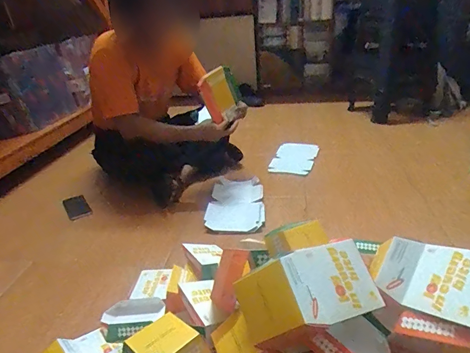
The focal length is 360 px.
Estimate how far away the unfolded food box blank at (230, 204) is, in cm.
125.5
